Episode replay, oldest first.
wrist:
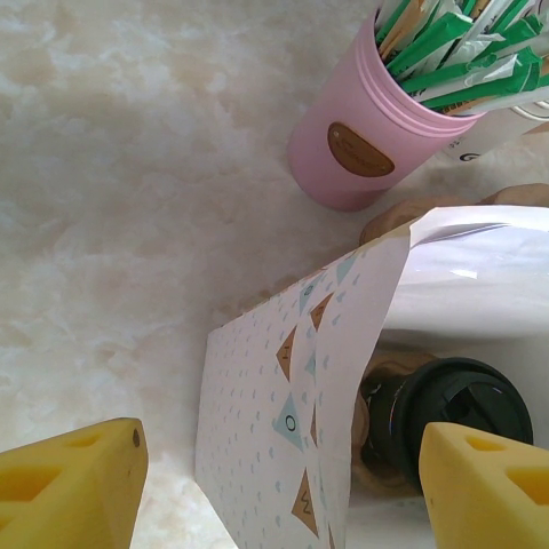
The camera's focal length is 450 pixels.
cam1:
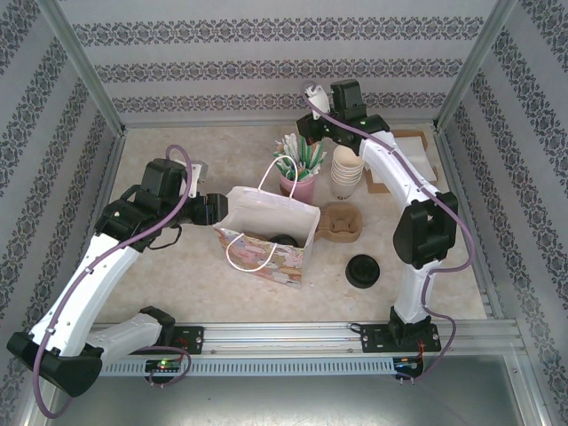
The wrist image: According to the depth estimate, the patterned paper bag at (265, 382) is 166 mm from the camera.
